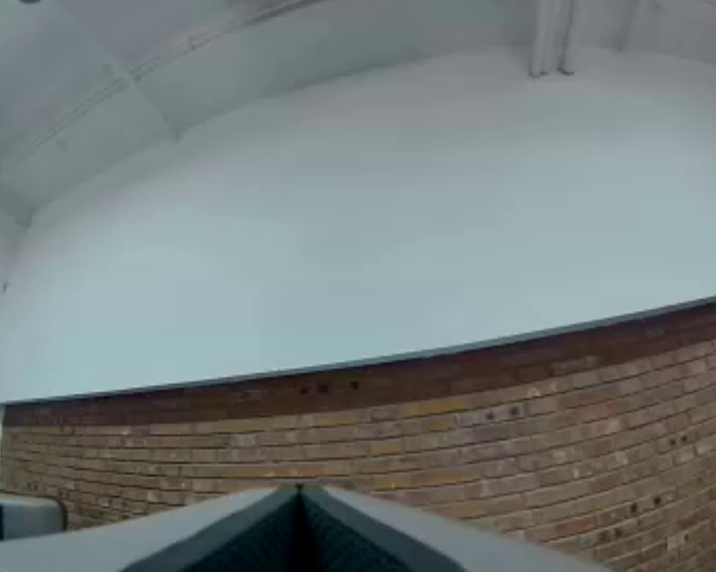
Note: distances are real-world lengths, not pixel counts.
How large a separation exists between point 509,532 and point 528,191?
1231mm

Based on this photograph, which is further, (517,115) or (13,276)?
(13,276)

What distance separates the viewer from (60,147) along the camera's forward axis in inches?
65.81

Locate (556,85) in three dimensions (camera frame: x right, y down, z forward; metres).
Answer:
(1.099, -1.096, 1.550)

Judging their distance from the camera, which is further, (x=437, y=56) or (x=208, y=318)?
(x=437, y=56)

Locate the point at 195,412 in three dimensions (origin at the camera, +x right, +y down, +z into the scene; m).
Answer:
(-0.673, 0.525, 1.163)

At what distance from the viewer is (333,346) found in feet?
3.500

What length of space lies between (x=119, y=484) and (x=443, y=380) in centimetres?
148.5

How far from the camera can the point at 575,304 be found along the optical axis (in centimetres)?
101.8

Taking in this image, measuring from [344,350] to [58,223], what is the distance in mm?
2447

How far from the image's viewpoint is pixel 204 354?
1.120m

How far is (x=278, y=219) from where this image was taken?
1367mm

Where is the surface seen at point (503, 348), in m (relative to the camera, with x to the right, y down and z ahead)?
(0.526, 0.213, 1.123)

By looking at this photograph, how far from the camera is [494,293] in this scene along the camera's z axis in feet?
3.524

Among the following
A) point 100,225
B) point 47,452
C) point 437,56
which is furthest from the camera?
point 437,56

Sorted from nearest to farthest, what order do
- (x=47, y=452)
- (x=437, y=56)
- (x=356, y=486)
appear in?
(x=356, y=486) < (x=47, y=452) < (x=437, y=56)

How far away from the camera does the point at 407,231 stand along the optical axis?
1233 millimetres

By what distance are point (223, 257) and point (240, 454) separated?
2.734ft

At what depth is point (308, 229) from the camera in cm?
131.2

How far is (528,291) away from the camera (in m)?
1.062

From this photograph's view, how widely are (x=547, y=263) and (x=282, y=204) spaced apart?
1080mm

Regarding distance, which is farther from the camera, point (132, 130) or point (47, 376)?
point (132, 130)

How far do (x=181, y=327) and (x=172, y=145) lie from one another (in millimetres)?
1395
